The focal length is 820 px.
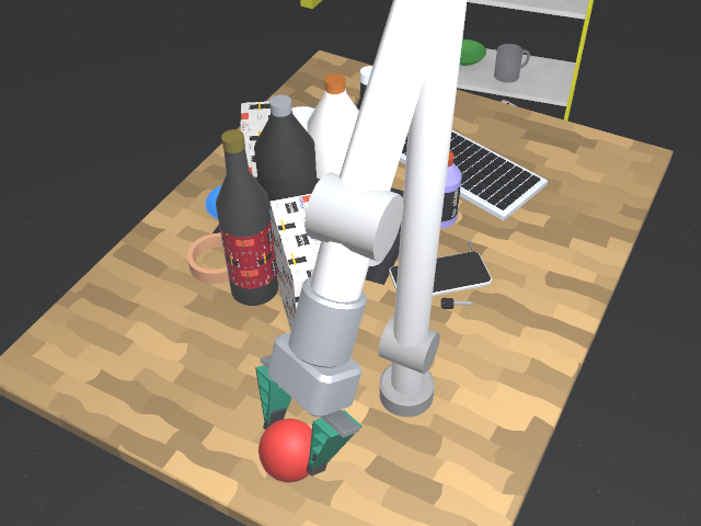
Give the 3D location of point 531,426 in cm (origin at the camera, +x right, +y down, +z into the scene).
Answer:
(24.9, 22.5, 112.9)

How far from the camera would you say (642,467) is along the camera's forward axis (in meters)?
2.046

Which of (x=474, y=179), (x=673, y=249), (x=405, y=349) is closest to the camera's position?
(x=405, y=349)

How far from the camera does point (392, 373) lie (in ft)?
3.664

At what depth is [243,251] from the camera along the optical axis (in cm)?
120.2

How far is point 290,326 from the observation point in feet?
4.039

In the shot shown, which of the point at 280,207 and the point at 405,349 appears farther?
the point at 280,207

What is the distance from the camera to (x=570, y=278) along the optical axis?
1.319 meters

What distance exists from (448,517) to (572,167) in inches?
29.31

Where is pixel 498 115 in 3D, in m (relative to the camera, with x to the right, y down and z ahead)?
(0.294, -0.291, 1.626)

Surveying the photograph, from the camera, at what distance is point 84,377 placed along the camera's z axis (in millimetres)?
1197

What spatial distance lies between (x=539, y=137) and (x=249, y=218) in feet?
2.227

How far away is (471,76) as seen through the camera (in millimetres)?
2690

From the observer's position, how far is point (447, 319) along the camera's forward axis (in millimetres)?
1264

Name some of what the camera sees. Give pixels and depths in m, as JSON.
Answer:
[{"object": "bottle", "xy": [245, 227], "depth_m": 1.168}]

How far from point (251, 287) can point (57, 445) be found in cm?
113.0

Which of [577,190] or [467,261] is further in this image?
[577,190]

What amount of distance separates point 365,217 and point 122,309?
74.1cm
